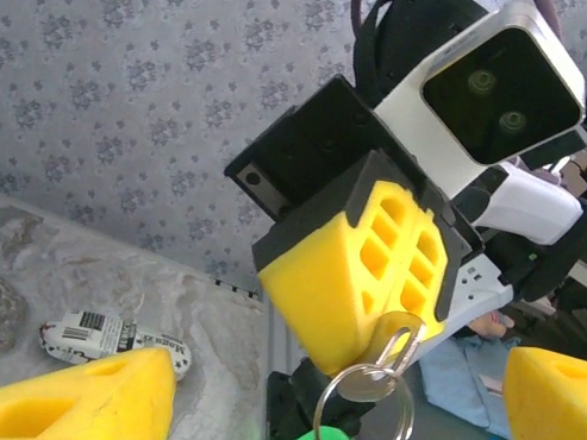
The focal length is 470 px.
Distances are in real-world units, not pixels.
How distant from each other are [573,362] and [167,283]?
2.175 ft

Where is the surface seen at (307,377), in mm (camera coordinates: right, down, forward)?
(16, 169, 510)

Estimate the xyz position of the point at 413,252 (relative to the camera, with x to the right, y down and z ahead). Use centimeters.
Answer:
(3.9, 1.0, 14.7)

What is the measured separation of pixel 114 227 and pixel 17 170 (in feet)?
0.530

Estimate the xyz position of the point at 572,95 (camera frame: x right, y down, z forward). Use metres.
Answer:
(0.090, -0.040, 0.141)

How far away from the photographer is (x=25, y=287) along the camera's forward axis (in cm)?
57.6

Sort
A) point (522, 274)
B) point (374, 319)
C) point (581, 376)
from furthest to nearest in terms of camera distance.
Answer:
point (522, 274)
point (374, 319)
point (581, 376)

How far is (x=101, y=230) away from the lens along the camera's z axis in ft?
2.576

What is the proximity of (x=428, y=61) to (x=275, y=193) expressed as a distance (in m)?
0.081

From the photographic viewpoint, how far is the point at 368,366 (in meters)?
0.109

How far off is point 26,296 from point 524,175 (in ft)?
1.804

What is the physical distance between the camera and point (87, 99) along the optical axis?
67.5 centimetres

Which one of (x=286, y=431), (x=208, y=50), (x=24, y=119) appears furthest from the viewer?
(x=24, y=119)

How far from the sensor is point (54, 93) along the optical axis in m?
0.670

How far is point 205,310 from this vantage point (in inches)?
27.25

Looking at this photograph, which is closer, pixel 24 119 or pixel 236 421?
pixel 236 421

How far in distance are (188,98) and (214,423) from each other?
0.433 metres

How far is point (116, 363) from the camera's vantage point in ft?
0.282

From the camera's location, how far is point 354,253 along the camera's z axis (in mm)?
128

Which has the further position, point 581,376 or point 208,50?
point 208,50

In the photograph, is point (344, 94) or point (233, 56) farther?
point (233, 56)

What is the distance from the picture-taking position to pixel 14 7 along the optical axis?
61.1 centimetres

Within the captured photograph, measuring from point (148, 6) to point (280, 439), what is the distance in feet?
1.858
